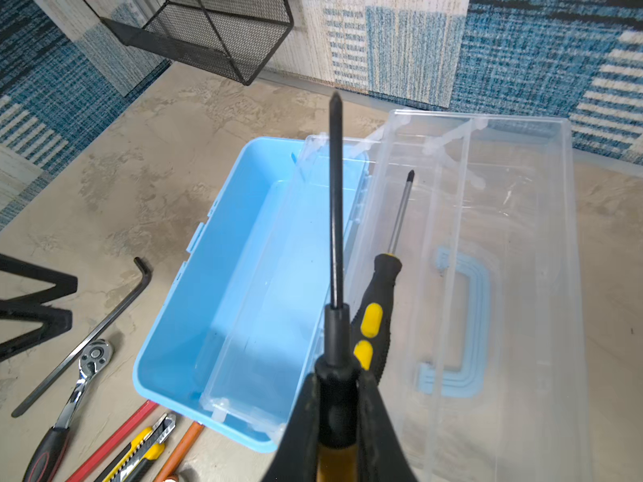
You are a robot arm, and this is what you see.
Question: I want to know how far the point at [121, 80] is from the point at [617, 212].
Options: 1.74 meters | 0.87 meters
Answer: 0.87 meters

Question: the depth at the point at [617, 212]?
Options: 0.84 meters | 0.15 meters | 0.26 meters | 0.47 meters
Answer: 0.26 meters

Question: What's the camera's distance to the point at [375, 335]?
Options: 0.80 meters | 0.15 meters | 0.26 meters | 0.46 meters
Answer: 0.15 meters

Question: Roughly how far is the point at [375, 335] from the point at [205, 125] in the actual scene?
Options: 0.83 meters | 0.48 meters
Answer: 0.48 meters

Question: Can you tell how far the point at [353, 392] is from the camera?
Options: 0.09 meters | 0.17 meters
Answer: 0.09 meters

